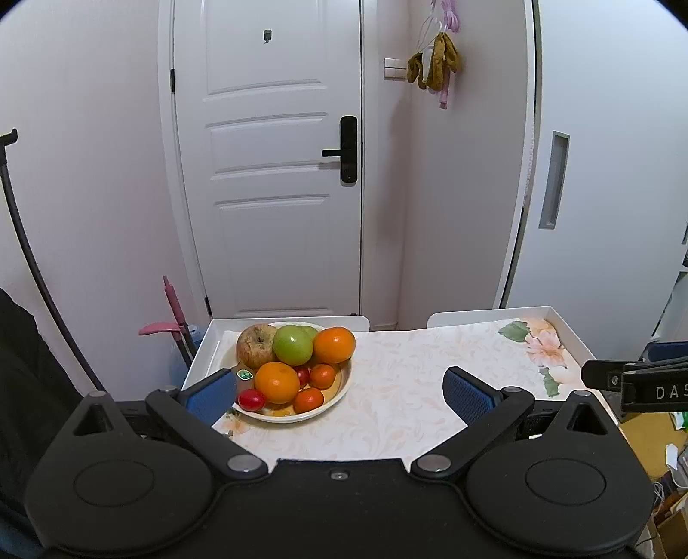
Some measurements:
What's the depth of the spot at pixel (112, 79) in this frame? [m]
0.631 m from the camera.
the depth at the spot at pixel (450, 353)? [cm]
Roughly 50.1 cm.
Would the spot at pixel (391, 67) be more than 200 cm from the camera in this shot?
No.
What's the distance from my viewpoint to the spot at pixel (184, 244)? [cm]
Roughly 131.2 cm from the viewpoint.
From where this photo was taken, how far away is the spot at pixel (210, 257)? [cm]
Approximately 136.7 cm.
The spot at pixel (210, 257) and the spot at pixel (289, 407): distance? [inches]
About 45.0 in.
